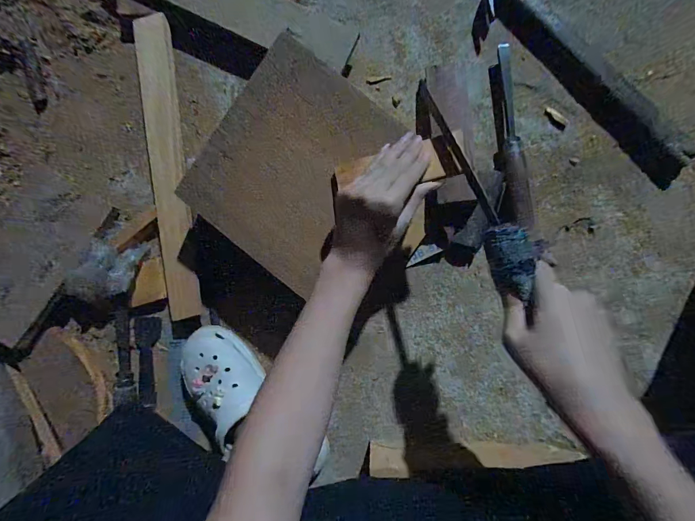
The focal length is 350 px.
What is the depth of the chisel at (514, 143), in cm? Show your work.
Opposite edges: (500, 44), (528, 231)
Actual size ≈ 24.7 cm
Size in pixels = √((528 - 500)² + (231 - 44)²) = 189 px
Distance = focal length × actual size / size in pixels = 350 × 24.7 / 189 = 45.7 cm
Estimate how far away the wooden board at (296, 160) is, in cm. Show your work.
Opposite edges: (348, 80), (235, 244)
Actual size ≈ 22.5 cm
Size in pixels = √((348 - 235)² + (244 - 80)²) = 199 px
Distance = focal length × actual size / size in pixels = 350 × 22.5 / 199 = 39.6 cm
